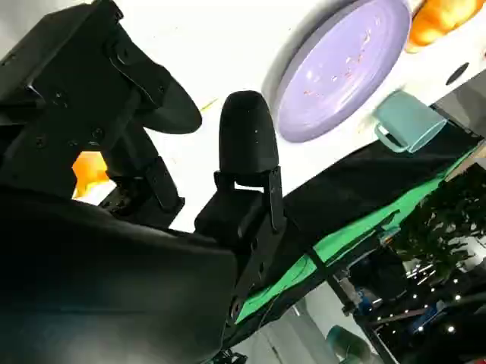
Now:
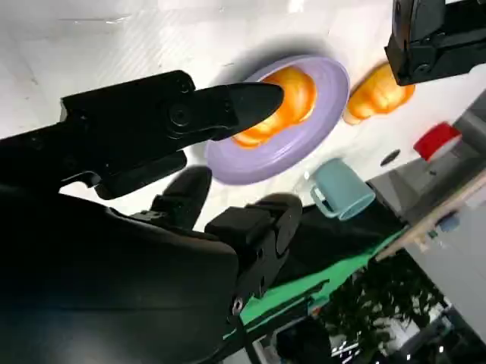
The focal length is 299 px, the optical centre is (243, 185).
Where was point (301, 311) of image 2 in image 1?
[373, 243]
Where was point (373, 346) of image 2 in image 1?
[449, 265]
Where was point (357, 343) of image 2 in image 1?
[431, 264]
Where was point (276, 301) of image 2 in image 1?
[350, 237]
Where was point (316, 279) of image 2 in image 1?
[386, 211]
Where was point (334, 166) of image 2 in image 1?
[396, 99]
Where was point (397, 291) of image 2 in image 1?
[472, 208]
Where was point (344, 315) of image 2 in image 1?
[415, 240]
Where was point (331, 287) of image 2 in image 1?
[401, 216]
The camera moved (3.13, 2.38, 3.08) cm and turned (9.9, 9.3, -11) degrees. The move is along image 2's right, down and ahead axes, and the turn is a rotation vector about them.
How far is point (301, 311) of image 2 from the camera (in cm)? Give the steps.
Match in image 1: (373, 243)
Lens distortion: small
Corrected for the turn = (373, 243) rotated by (-9.9, -9.3, 11) degrees = (306, 314)
Parallax in x = 306 - 301 = 5 px, too small to triangulate
Depth ≈ 130.6 cm
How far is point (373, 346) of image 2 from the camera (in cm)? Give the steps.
Match in image 1: (449, 265)
Lens distortion: small
Corrected for the turn = (449, 265) rotated by (-9.9, -9.3, 11) degrees = (373, 347)
Parallax in y = 347 - 346 = 1 px, too small to triangulate
Depth ≈ 328.5 cm
